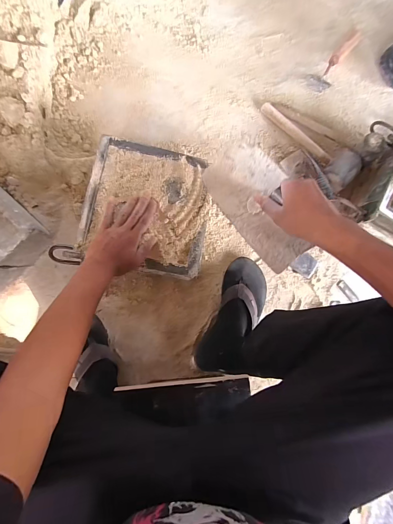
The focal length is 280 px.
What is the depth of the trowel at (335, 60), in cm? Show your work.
Endpoints: (307, 86), (360, 36)
Actual size ~ 19.3 cm
Size in the image = sqrt((360 - 307)**2 + (86 - 36)**2) = 73 px
Distance from the camera = focal length * actual size / size in the image = 280 * 19.3 / 73 = 74.0 cm
